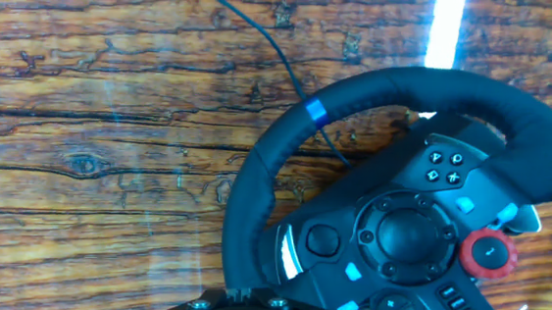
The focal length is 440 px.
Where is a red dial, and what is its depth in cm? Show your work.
Location: (487, 255)
Endpoints: (488, 229), (488, 278)
Span in the image = 278 - 229 = 49 px
Actual span: about 3.4 cm
Distance from the camera = focal length * actual span / span in the image = 440 * 3.4 / 49 = 30.5 cm
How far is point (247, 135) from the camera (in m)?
0.452
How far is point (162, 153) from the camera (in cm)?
44.0
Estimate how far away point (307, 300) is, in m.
0.331
